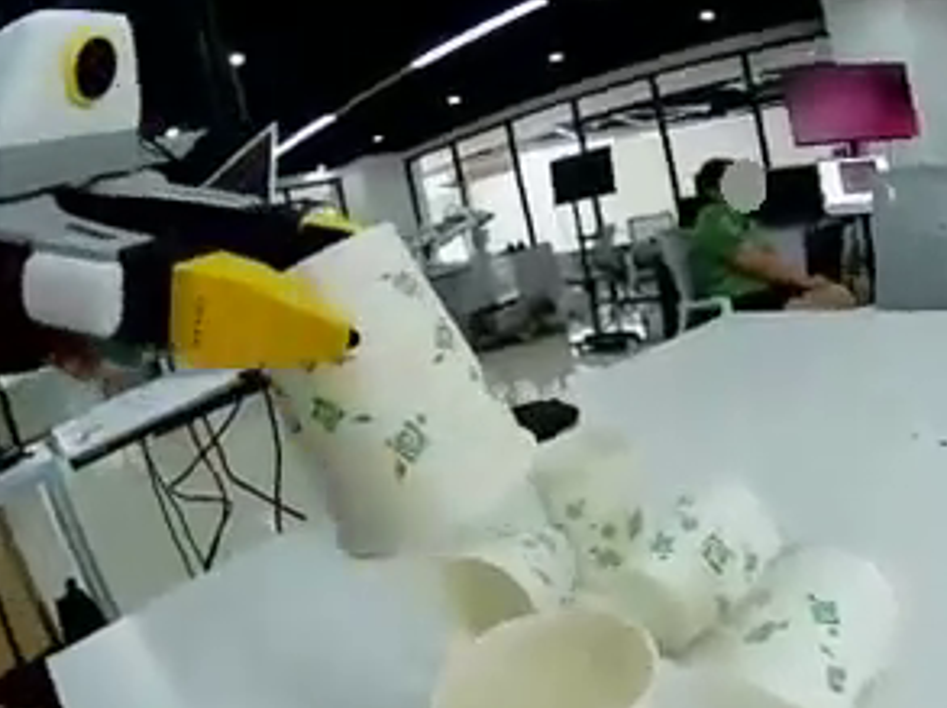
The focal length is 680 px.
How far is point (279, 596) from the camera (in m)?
0.506
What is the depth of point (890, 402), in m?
0.615
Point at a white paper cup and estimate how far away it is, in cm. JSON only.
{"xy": [399, 425], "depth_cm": 18.4}
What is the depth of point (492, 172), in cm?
534.5
